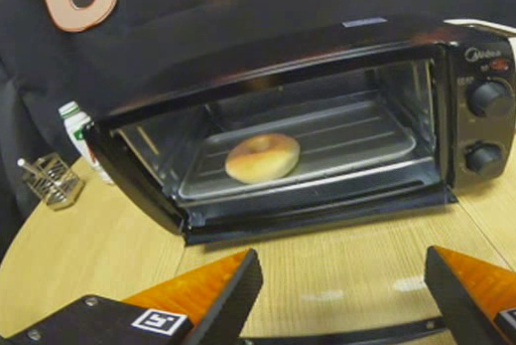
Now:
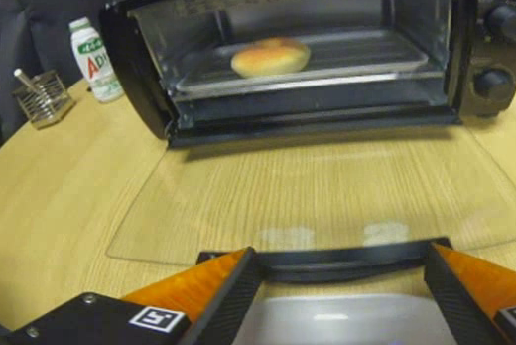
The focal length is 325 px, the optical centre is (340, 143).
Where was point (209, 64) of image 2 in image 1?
[206, 157]
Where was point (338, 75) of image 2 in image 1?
[330, 174]
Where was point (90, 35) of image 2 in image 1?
[81, 122]
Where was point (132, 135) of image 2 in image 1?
[143, 226]
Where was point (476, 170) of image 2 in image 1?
[474, 240]
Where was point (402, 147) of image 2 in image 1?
[402, 226]
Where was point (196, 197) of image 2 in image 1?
hidden
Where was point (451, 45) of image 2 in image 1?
[437, 130]
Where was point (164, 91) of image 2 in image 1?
[168, 197]
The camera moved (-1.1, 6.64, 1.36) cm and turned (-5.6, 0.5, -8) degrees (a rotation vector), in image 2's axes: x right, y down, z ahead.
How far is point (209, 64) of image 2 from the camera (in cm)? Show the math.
Same point in image 1: (206, 157)
Lens distortion: too large to triangulate
Depth ≈ 34.2 cm
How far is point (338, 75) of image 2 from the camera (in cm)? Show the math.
Same point in image 1: (330, 174)
Lens distortion: too large to triangulate
Depth ≈ 28.5 cm
